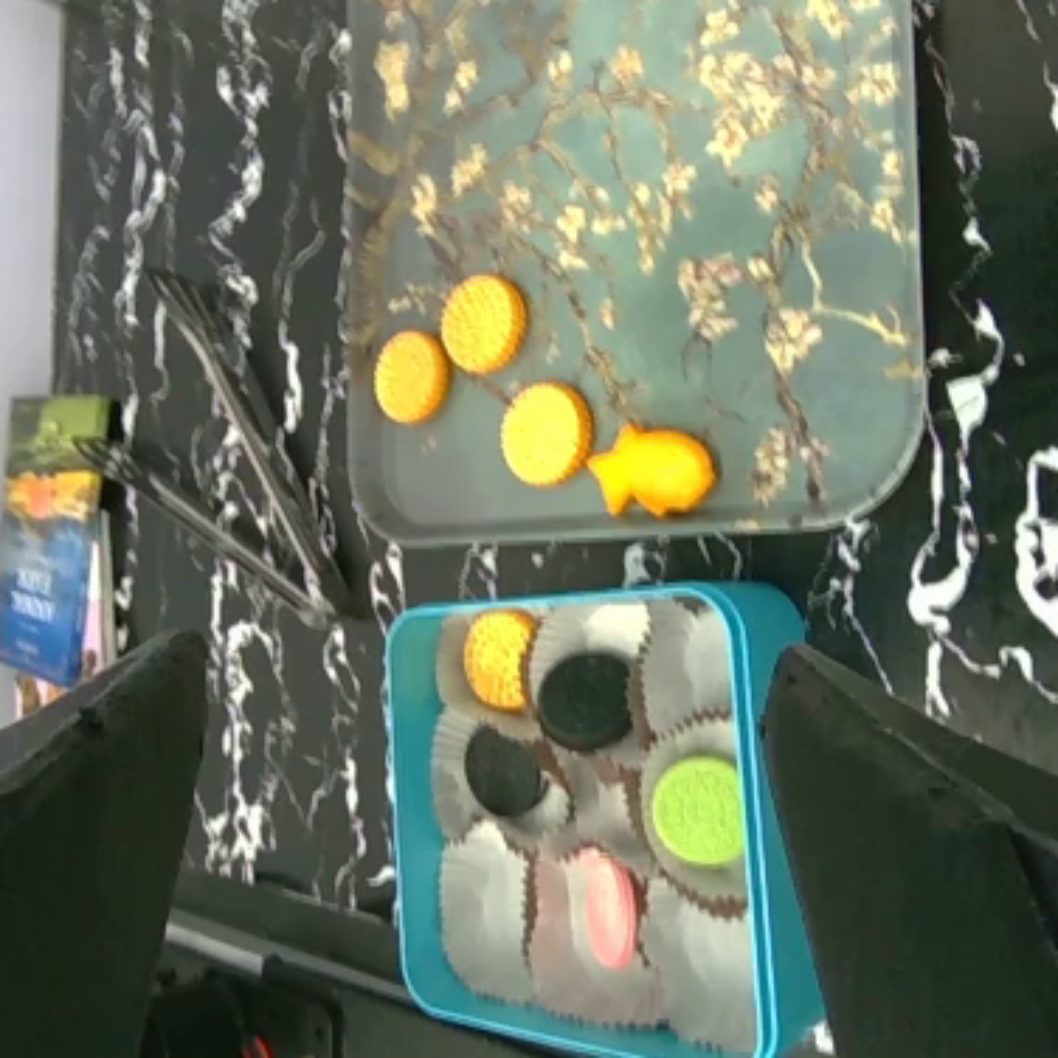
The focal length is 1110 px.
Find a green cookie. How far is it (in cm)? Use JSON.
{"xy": [699, 814], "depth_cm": 45.3}
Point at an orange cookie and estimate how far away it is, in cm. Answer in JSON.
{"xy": [499, 657], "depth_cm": 53.0}
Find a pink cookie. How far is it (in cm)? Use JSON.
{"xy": [603, 904], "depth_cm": 47.6}
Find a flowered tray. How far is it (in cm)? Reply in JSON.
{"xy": [758, 175], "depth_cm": 46.2}
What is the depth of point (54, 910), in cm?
10.0
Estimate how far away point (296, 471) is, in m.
0.657
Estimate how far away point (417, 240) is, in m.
0.590
